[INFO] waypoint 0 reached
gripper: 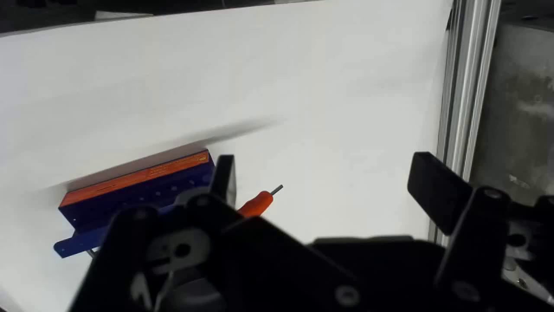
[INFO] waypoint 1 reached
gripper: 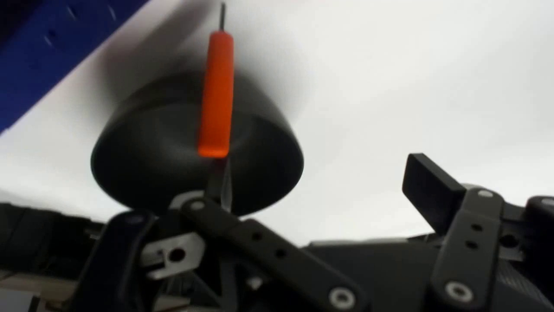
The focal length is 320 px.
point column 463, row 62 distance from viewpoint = 28.2 cm.
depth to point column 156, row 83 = 24.5 cm.
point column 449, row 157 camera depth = 39.4 cm.
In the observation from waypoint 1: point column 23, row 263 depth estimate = 127.7 cm.
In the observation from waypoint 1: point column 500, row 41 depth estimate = 26.8 cm.
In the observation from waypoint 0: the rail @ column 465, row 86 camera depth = 53.2 cm.
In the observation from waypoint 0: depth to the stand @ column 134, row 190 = 43.1 cm.
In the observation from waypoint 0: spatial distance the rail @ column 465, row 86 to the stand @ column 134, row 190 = 54.3 cm.
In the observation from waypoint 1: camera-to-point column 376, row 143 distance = 36.3 cm.
